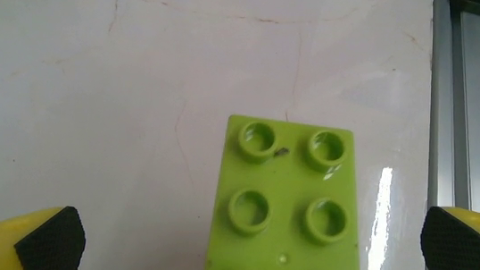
Input: Suppose a light puff of air blows the aluminium rail at x=478, y=104 slightly toward the camera's left. Do the aluminium rail at x=478, y=104 and the long lime green lego brick at x=284, y=224 end up further apart or closer together?
Output: closer together
Input: If tape were laid horizontally from the left edge of the picture, which would it reach using less tape, the long lime green lego brick at x=284, y=224 or the aluminium rail at x=478, y=104?
Output: the long lime green lego brick
